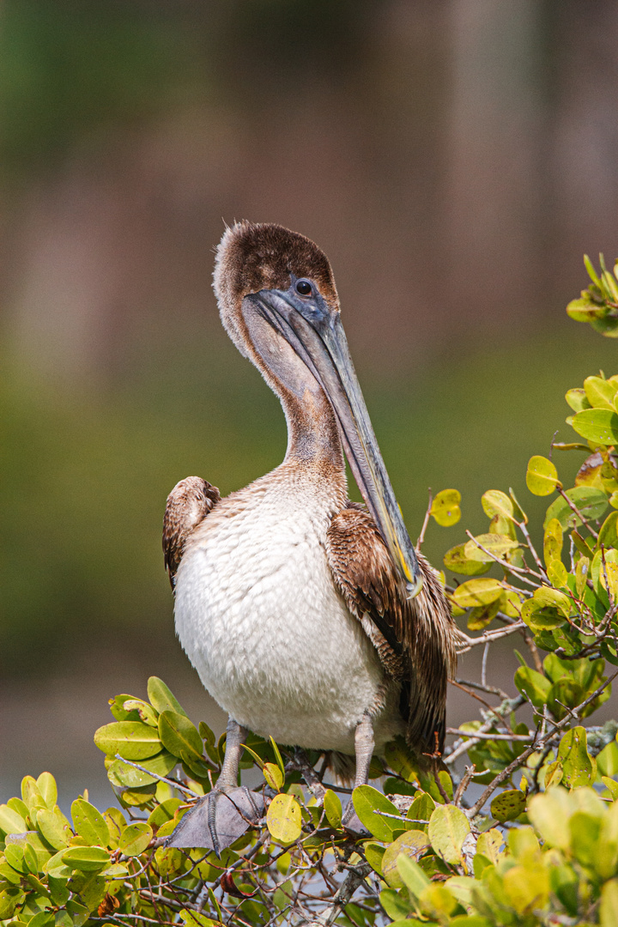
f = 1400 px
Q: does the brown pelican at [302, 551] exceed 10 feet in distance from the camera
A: no
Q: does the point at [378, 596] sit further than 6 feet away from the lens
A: no
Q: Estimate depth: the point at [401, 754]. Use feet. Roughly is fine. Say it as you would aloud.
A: five feet
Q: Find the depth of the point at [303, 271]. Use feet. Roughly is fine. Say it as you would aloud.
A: five feet
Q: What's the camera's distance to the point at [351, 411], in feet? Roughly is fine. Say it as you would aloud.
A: four feet
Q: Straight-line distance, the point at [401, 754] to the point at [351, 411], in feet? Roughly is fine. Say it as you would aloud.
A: one foot
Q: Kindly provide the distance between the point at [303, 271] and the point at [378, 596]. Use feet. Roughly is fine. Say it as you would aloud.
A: one foot
